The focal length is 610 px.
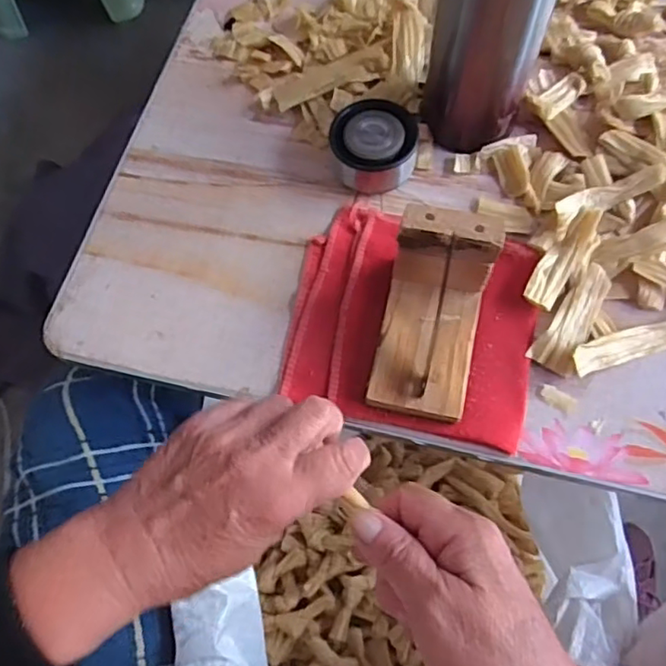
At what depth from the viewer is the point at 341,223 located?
0.455 meters

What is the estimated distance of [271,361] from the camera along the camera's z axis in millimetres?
418

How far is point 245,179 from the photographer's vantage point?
48.1 centimetres

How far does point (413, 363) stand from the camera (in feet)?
1.277

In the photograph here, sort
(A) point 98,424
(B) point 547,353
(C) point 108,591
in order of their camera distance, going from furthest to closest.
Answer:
(A) point 98,424, (B) point 547,353, (C) point 108,591

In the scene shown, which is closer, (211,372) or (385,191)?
(211,372)

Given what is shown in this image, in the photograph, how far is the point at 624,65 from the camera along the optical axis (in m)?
0.495

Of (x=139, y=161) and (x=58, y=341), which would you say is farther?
(x=139, y=161)

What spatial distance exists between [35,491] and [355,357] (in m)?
0.255

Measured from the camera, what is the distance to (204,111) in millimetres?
510

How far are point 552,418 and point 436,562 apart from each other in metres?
0.166

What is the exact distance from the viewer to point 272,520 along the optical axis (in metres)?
0.281

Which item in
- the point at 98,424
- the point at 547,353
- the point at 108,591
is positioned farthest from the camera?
the point at 98,424

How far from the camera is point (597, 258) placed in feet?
1.393

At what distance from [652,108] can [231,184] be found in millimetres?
325

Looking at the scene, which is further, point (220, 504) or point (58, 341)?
point (58, 341)

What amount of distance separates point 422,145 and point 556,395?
219mm

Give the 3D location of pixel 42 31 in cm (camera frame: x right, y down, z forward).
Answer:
(-60.7, -63.1, 127.0)

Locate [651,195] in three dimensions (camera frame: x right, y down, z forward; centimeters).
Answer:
(23.2, -10.1, 44.2)

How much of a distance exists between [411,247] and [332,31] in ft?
0.859

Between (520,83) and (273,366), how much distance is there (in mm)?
265

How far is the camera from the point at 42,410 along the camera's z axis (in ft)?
1.567

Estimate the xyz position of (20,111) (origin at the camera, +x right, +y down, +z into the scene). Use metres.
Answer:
(-0.610, -0.432, 1.182)
